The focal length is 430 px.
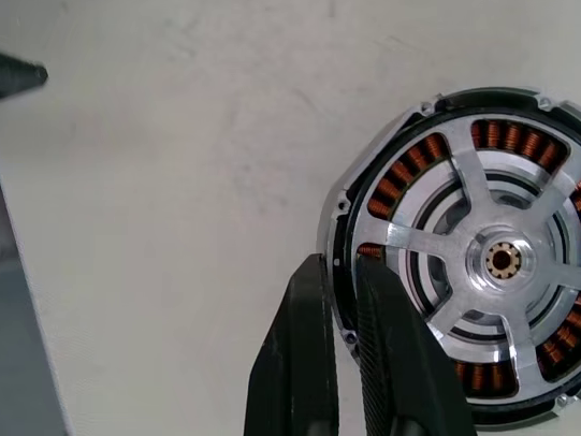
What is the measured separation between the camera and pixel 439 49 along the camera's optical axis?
0.201m

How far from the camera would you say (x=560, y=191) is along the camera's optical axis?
0.310 ft

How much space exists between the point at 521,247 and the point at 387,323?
42 millimetres

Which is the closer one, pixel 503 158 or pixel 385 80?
pixel 503 158

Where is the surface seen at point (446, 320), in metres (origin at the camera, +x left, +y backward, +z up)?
(-0.035, -0.095, -0.023)

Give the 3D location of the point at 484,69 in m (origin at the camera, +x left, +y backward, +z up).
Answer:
(-0.096, -0.202, 0.073)

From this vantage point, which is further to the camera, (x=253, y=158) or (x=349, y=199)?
(x=253, y=158)

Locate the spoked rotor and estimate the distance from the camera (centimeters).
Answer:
(505, 262), 9.5 centimeters

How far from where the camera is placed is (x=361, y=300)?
0.082 meters

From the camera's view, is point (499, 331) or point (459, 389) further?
point (499, 331)

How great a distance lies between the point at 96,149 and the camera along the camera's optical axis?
176 mm

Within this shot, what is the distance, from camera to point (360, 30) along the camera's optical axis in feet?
0.655

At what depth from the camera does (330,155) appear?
0.614ft

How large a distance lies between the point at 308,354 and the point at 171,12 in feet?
0.589

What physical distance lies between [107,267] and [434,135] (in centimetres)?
13.3

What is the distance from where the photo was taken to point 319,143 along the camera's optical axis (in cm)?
18.8

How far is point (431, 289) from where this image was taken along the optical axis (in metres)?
0.098

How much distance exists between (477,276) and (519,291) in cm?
1.0
